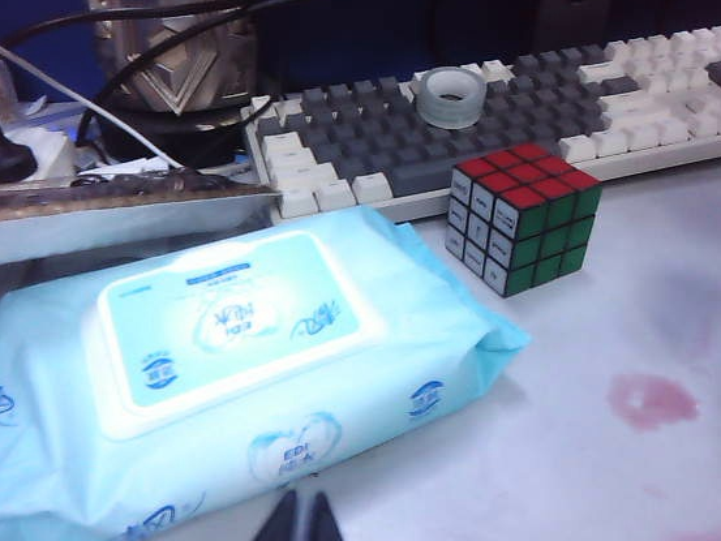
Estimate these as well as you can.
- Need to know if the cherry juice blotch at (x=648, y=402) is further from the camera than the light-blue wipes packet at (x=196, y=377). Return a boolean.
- True
